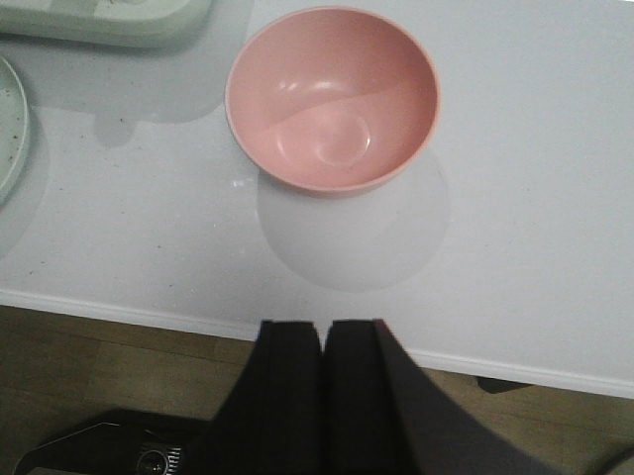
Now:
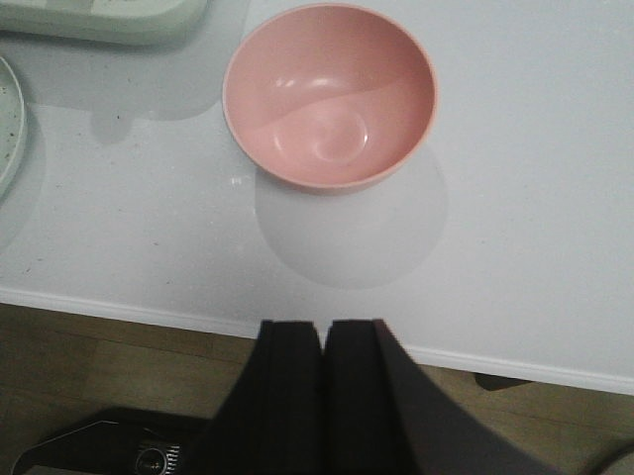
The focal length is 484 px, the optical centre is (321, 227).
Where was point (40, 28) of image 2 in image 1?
[43, 30]
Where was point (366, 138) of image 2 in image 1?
[368, 141]
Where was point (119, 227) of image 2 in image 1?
[121, 229]
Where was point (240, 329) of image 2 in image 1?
[241, 331]
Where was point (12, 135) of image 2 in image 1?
[15, 137]
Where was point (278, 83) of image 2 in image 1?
[281, 86]
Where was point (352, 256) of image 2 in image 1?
[354, 259]
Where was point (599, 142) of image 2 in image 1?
[602, 145]
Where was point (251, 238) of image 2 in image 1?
[253, 241]
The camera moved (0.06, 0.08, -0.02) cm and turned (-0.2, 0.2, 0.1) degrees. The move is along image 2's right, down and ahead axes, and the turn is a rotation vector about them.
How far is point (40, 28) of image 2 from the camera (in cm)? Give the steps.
In image 1: (43, 30)
Lens distortion: small
With the camera's turn undone = (43, 30) rotated by (0.2, -0.2, -0.1) degrees = (40, 28)
Disparity in x = 40 − 40 = 0 px, too small to triangulate
Depth ≈ 35.2 cm
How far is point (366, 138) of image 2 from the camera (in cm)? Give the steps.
In image 1: (368, 141)
Lens distortion: small
With the camera's turn undone = (368, 141) rotated by (0.2, -0.2, -0.1) degrees = (366, 139)
Disparity in y = 139 − 138 = 1 px, too small to triangulate
Depth ≈ 34.9 cm
